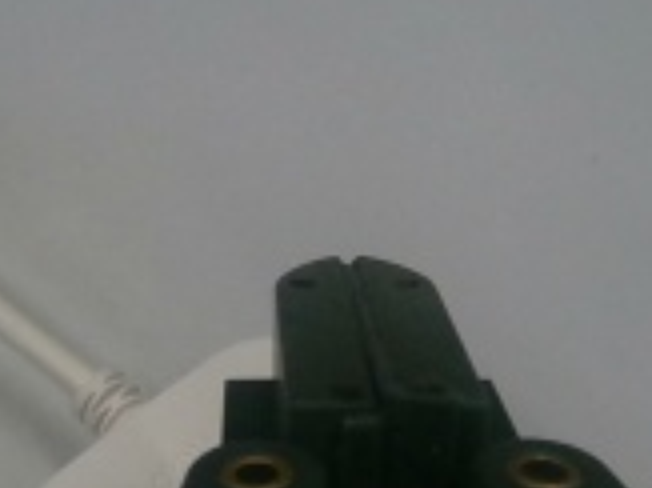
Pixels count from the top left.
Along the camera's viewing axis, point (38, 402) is 19cm out.
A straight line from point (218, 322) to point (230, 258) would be 2cm long.
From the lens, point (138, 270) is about 21cm away.
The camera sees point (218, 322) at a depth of 20cm.
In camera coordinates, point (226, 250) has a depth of 22cm.
